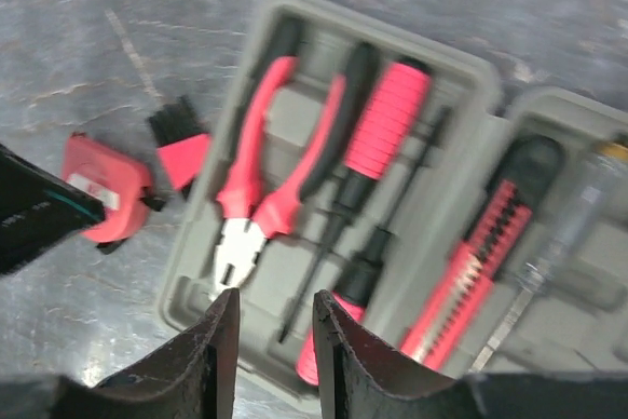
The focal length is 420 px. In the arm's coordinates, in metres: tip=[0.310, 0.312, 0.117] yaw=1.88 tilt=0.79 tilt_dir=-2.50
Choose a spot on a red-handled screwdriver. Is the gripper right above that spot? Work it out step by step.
Red-handled screwdriver: at (398, 95)
Where the gripper would land: (324, 259)
Gap right in the image ≈ 0.037 m
Gap up in the image ≈ 0.080 m
Image right, in the arm's axes = (cos(yaw), sin(yaw)) = (cos(1.88), sin(1.88)) = (-0.304, 0.953)
Image up, in the arm's axes = (-sin(yaw), cos(yaw)) = (-0.953, -0.304)
Move = gap right * image right + gap up * image up = 0.037 * (-0.304, 0.953) + 0.080 * (-0.953, -0.304) = (-0.087, 0.011) m
Target = tip + move = (0.310, 0.312) + (-0.087, 0.011) = (0.223, 0.323) m
Length of the move = sqrt((-0.087)^2 + 0.011^2) = 0.088 m
Lined up (within 0.02 m)? 0.088 >= 0.02, so no
